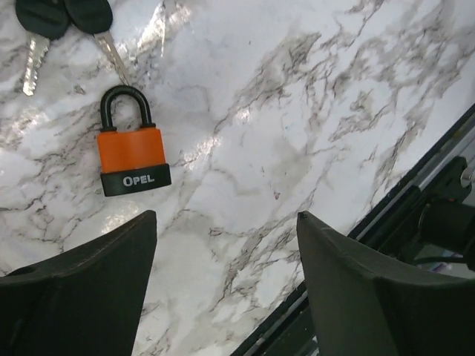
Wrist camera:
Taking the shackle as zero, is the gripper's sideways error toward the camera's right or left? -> Right
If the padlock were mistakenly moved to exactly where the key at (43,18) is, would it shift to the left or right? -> Left
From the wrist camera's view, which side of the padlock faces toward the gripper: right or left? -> Right
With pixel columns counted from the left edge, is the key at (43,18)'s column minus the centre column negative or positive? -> Negative
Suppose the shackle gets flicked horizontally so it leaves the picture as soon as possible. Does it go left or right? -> Left
